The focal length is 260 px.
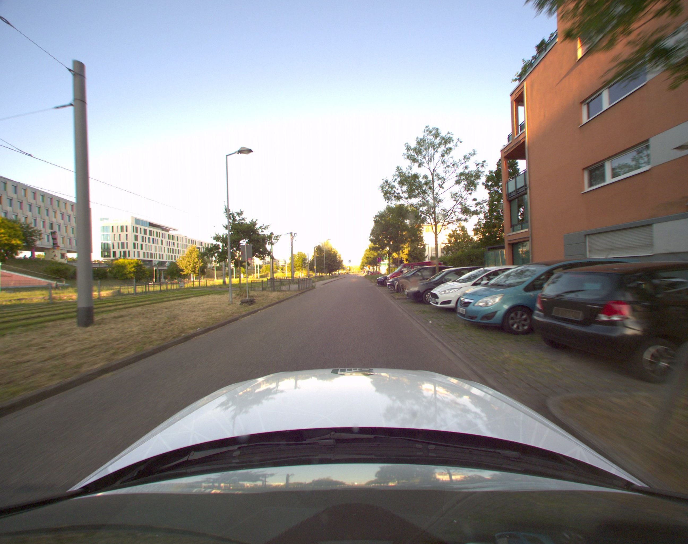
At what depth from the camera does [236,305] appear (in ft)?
36.9

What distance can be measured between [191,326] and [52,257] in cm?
8176

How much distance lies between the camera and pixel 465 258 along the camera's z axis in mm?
22621

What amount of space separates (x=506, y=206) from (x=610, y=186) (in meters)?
6.97

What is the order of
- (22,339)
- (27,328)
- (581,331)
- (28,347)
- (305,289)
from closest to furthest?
(581,331) < (28,347) < (22,339) < (27,328) < (305,289)

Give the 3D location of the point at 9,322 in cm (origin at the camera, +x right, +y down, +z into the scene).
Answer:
(-1079, 162, 818)

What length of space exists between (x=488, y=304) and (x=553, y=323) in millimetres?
1727

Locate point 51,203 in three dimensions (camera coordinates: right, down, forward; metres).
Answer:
(-89.87, -19.98, 77.81)

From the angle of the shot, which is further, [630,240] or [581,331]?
[630,240]

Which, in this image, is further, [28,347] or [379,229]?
[379,229]

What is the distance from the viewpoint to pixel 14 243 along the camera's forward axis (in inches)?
1847

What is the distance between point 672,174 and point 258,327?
13331mm

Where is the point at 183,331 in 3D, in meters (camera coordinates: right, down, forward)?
(-4.33, 1.58, 6.75)

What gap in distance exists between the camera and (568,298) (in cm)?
397

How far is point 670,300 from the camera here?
328cm

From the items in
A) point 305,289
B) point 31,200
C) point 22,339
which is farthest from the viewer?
point 31,200

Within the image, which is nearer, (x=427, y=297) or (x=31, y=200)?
(x=427, y=297)

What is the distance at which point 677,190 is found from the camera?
25.6ft

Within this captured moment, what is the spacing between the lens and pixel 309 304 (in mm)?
12232

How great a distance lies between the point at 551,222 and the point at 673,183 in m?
4.99

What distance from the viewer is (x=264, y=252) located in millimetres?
15343

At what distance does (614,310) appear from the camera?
11.0ft

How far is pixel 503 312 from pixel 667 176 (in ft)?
25.9
